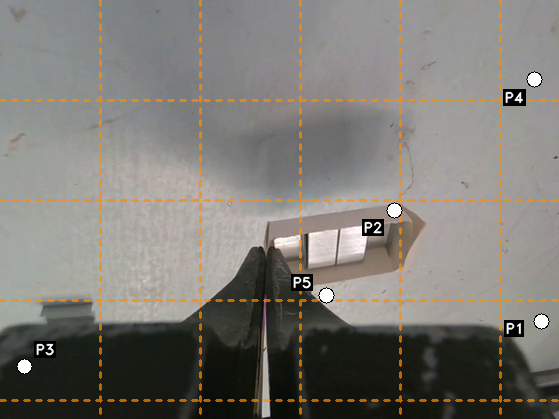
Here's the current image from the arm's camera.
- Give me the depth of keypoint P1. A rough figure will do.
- 13in.
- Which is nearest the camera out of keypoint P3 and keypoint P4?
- Keypoint P3.
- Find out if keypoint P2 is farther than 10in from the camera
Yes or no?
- No.
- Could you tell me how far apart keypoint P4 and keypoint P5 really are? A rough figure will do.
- 6in.
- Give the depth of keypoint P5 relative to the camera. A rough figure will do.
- 9in.
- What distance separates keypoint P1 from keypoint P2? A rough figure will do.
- 11in.
